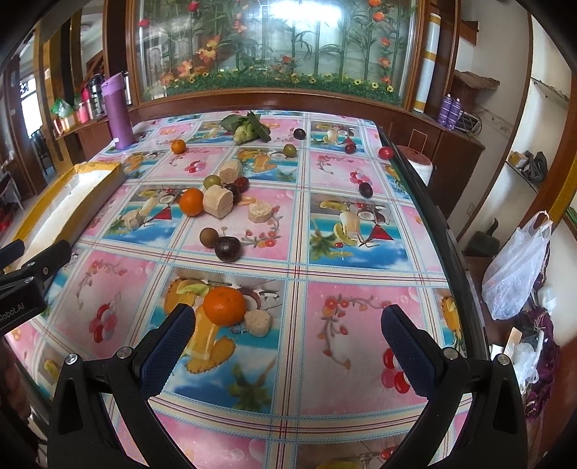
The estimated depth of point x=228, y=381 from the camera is 14.2 centimeters.
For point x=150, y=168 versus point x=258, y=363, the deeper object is point x=150, y=168.
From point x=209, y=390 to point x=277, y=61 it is 142.7 centimeters.
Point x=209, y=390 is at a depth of 13.4 centimeters.
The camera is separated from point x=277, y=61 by 97.5 centimeters.
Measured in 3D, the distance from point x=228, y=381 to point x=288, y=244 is 15.4 centimeters.
